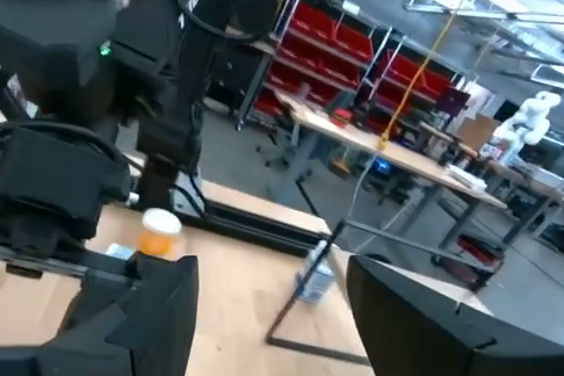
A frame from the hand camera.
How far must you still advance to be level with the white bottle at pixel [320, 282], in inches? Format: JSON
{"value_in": 14.0}
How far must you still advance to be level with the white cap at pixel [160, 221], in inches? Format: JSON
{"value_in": 12.3}
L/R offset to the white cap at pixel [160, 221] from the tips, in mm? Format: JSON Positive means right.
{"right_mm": -101}
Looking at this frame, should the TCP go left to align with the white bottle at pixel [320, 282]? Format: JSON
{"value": false}
